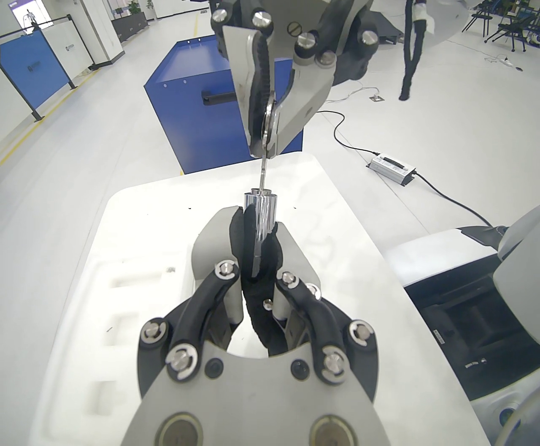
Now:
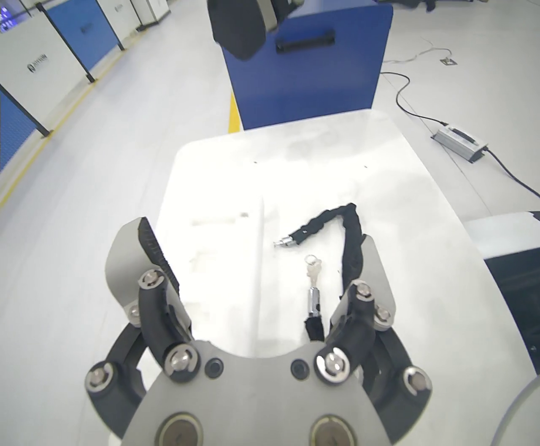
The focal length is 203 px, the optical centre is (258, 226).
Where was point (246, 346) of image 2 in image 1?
hidden
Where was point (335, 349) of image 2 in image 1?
on the gripper
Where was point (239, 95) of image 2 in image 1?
[173, 142]
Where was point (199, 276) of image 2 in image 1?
[117, 349]
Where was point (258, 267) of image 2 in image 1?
hidden
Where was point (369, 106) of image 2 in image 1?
[300, 149]
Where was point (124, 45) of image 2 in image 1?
[75, 83]
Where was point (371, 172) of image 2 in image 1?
[299, 213]
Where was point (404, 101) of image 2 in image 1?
[341, 136]
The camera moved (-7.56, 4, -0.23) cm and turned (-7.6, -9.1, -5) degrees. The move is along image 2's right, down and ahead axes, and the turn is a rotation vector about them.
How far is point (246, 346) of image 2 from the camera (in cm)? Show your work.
In image 1: hidden, so can't triangulate
Depth ≈ 26.1 cm
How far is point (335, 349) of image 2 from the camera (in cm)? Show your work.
In image 1: it moves with the camera, so can't triangulate
Depth ≈ 6.2 cm
